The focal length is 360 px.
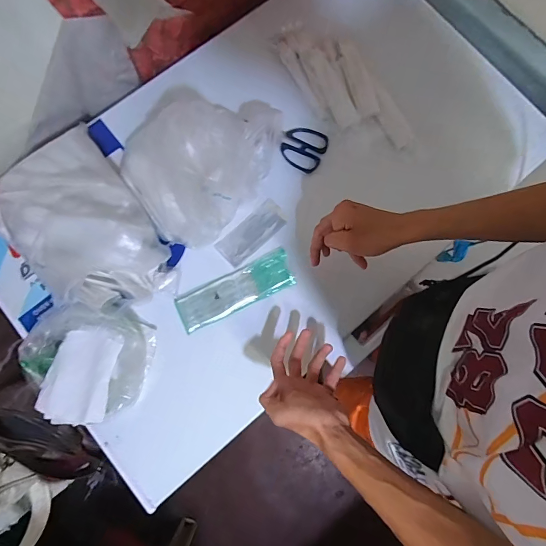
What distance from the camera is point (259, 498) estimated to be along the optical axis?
135.0 cm

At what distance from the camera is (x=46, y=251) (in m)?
0.511

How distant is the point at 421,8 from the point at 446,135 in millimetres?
284

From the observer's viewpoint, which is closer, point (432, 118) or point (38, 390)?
point (38, 390)

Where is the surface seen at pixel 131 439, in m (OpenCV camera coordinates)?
(-0.217, 0.254, 0.555)

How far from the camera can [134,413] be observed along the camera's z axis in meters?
0.559

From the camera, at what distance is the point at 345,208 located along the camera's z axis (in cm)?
46.0

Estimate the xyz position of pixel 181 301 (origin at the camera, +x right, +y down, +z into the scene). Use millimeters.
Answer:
(-147, 46, 576)

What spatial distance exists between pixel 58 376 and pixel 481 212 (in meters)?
0.611

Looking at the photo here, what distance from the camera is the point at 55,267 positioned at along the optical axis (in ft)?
1.694

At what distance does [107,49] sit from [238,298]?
491 millimetres

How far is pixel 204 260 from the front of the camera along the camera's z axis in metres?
0.589

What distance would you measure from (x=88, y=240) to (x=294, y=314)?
0.331m

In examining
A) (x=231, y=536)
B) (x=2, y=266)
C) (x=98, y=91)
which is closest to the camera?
(x=2, y=266)

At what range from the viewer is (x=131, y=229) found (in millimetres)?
525

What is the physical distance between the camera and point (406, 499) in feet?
1.250

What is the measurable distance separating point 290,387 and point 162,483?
260mm

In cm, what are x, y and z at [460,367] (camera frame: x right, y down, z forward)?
(19.3, 9.7, 36.8)

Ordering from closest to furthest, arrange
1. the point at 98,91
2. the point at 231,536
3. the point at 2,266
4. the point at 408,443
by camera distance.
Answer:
the point at 408,443, the point at 2,266, the point at 98,91, the point at 231,536

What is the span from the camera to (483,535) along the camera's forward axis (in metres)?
0.355

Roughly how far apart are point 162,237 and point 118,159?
0.173m

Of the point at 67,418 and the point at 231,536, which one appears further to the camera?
the point at 231,536
